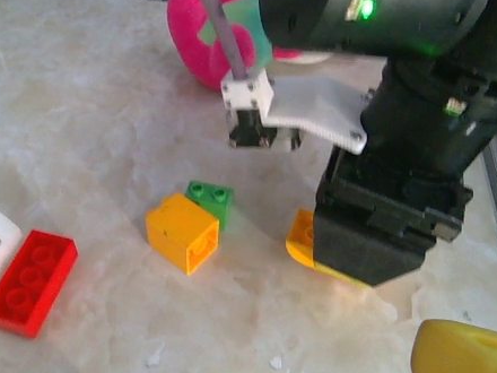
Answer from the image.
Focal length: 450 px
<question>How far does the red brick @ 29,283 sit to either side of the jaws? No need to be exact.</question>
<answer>101 millimeters left</answer>
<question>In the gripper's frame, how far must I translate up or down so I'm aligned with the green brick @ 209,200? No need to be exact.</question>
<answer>77 millimeters down</answer>
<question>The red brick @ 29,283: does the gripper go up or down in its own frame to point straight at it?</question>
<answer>down</answer>
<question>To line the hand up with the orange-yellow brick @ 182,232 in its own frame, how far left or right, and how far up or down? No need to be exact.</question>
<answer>6 millimeters left / 86 millimeters down</answer>
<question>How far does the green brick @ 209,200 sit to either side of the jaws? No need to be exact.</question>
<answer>13 millimeters right</answer>
